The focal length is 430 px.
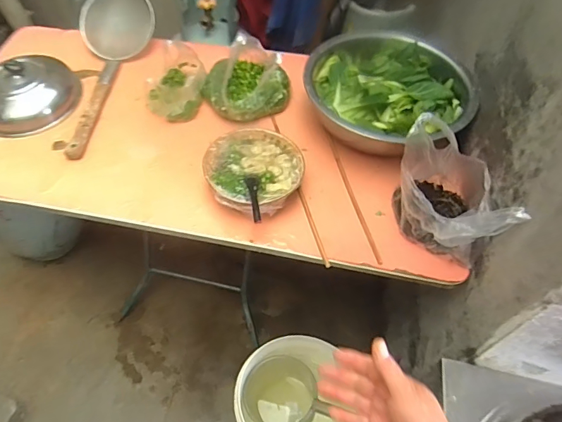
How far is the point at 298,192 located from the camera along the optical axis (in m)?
0.872

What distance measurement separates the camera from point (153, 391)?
4.240 ft

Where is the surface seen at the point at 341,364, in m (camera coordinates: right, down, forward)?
(0.065, 0.176, 0.504)

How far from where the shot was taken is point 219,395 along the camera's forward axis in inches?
51.31

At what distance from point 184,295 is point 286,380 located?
1.822ft

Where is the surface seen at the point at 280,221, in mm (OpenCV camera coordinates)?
(-6, 19, 837)

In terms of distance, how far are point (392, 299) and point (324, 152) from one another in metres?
0.583

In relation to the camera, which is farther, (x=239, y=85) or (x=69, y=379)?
(x=69, y=379)

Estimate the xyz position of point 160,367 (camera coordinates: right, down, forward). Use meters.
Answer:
(-0.393, 0.504, 1.329)

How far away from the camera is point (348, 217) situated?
849 millimetres

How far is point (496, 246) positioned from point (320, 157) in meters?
0.365

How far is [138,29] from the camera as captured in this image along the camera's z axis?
1051 mm

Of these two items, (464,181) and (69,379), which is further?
(69,379)

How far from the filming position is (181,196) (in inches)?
34.25

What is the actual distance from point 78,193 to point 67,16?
3.916 ft

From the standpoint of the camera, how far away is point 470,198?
860 millimetres

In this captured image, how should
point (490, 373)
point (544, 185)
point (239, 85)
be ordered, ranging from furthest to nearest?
point (239, 85) > point (490, 373) > point (544, 185)

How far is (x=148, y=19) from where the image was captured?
1.053 meters

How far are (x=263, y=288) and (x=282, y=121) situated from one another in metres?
0.740

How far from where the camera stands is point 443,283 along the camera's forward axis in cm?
79.6

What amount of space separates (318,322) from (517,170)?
934mm

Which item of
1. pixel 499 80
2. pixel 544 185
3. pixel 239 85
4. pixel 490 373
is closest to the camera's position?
pixel 544 185

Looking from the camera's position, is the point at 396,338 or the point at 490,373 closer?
the point at 490,373
